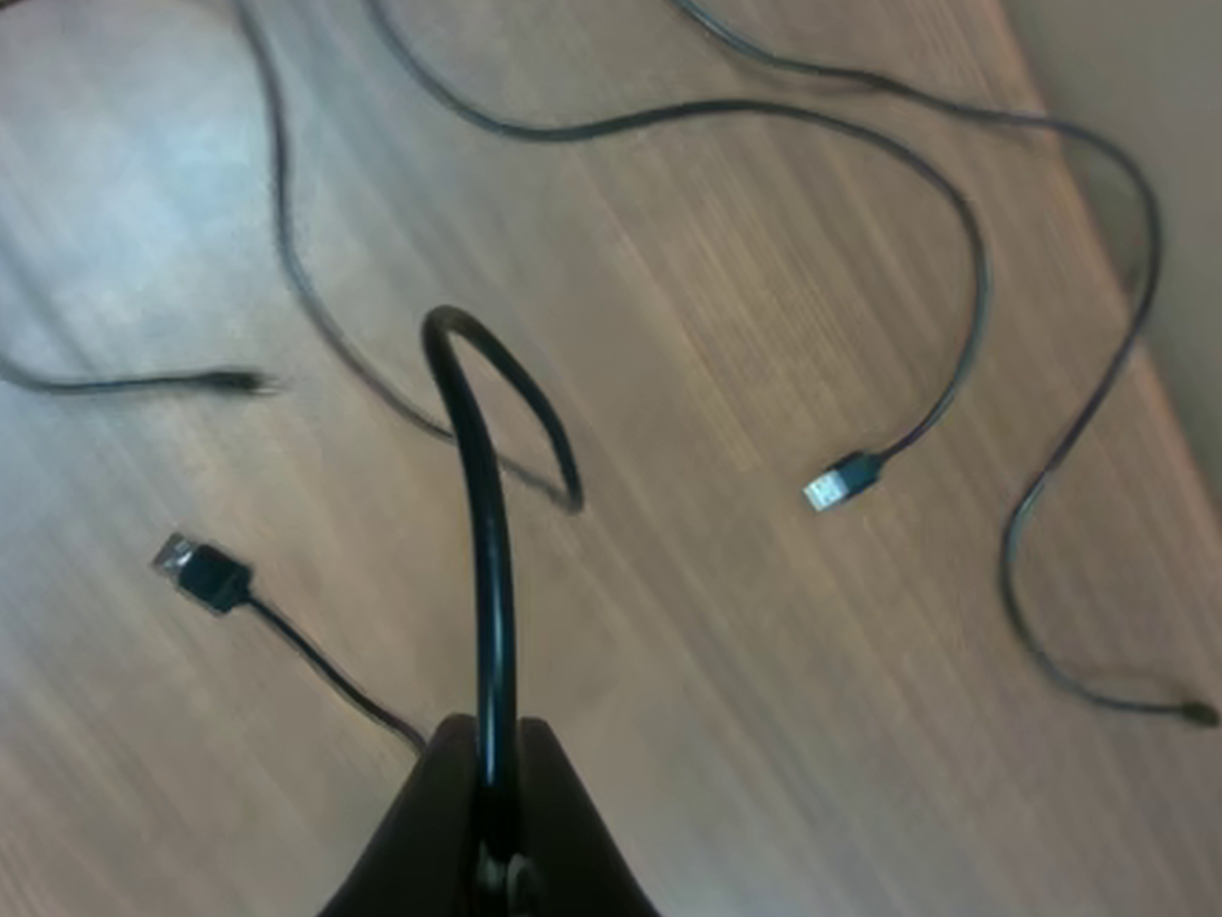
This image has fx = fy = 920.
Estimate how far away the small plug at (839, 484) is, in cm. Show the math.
Real span ≈ 3.4 cm
Endpoints: (812, 502), (880, 457)
Apparent span = √((880 - 812)² + (502 - 457)²) = 82 px
Distance = focal length × real span / apparent span = 920 × 3.4 / 82 = 38.1 cm
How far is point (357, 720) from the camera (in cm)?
34.5
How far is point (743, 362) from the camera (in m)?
0.367
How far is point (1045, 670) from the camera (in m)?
0.405
